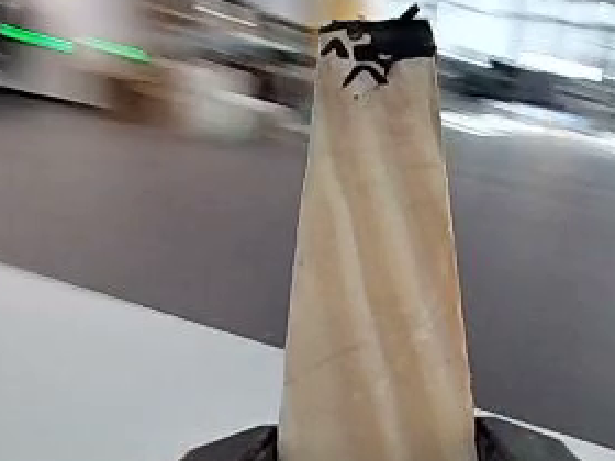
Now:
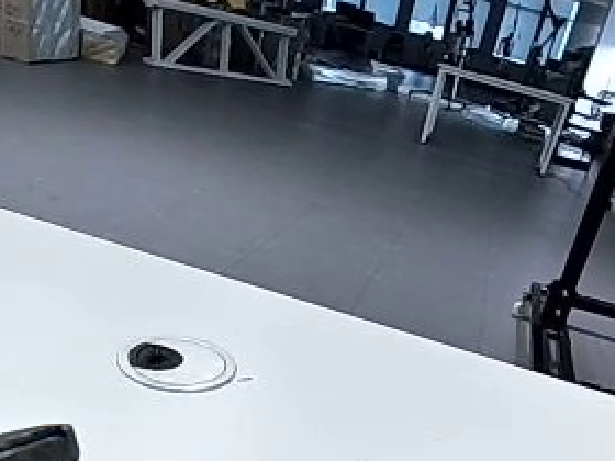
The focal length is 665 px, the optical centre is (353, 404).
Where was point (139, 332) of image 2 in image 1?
hidden
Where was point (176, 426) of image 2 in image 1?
out of view
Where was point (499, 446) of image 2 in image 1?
out of view
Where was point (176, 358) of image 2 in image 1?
out of view
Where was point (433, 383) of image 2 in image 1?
out of view
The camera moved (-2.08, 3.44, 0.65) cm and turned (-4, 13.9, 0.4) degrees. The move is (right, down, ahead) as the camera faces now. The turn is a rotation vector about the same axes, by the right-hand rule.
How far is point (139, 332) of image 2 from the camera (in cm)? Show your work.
Match in image 1: hidden, so can't triangulate
Depth by eye ≈ 38.1 cm
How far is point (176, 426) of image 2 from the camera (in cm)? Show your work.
Match in image 1: out of view, so can't triangulate
Depth by eye ≈ 31.2 cm
